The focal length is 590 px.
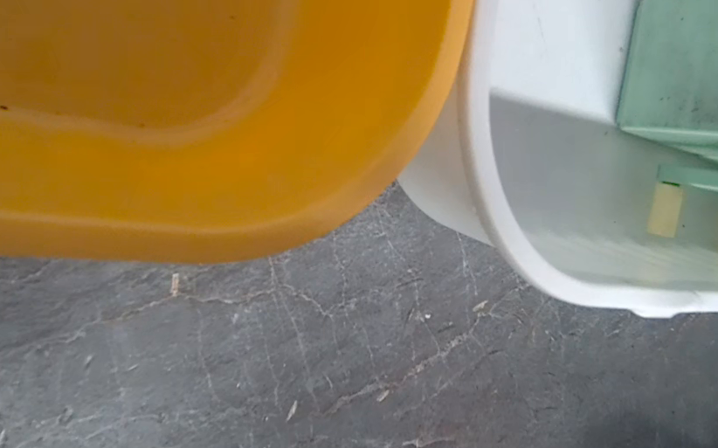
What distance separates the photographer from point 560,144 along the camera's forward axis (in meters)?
0.22

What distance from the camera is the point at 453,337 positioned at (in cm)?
21.1

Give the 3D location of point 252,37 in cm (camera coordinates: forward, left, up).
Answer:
(15.5, 2.8, 4.8)

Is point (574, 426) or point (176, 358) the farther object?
point (574, 426)

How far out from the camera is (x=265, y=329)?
174 millimetres

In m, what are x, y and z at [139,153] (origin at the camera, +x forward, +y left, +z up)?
(0.140, 0.053, 0.016)

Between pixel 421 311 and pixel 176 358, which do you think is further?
pixel 421 311

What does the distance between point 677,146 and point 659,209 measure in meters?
0.03

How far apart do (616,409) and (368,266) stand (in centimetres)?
14.9

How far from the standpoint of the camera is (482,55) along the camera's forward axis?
119mm

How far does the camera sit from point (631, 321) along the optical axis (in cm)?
26.3

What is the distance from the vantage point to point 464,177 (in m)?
0.13

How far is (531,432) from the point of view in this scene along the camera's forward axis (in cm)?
23.9

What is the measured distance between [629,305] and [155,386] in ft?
0.41

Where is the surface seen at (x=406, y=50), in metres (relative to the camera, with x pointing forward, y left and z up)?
(0.119, -0.010, 0.034)

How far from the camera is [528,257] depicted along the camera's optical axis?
134 mm

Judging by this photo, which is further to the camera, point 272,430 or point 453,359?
point 453,359

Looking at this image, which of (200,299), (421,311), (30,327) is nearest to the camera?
(30,327)

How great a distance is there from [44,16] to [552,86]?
0.17 meters

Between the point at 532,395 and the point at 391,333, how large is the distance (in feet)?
0.25

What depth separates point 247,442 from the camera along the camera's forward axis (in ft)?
0.58

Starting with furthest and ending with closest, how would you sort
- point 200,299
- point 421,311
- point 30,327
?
1. point 421,311
2. point 200,299
3. point 30,327

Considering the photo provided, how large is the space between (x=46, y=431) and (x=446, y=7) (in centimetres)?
13.4
